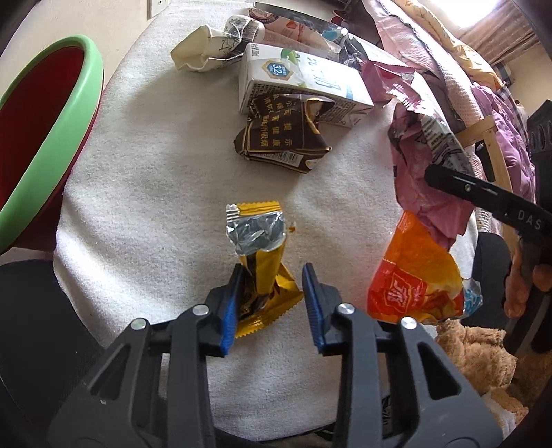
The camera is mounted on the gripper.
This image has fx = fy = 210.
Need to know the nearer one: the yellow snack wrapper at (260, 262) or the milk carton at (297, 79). yellow snack wrapper
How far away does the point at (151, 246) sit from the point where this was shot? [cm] 11
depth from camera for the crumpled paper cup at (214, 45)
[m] 0.12
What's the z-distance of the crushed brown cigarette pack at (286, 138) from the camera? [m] 0.12
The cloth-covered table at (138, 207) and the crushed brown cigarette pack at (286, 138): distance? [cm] 10
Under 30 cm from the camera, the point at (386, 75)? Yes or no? yes
